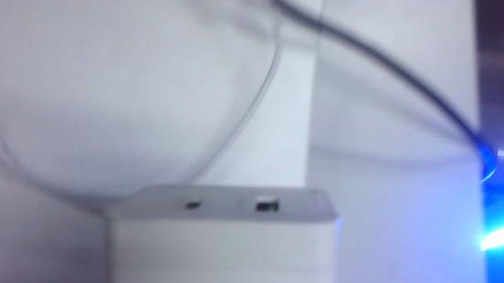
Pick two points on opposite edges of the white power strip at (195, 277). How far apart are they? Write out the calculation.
True size ≈ 3.9 cm
Opposite edges: (110, 277), (333, 277)
Size in the image = 333 - 110 = 223 px
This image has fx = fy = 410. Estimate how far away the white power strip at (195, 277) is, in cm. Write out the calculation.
Distance = focal length * true size / size in the image = 410 * 3.9 / 223 = 7.2 cm
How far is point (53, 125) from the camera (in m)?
0.219
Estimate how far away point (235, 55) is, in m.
0.245
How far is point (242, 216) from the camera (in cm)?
7.4
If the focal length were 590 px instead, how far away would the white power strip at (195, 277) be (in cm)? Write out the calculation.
Distance = focal length * true size / size in the image = 590 * 3.9 / 223 = 10.3 cm
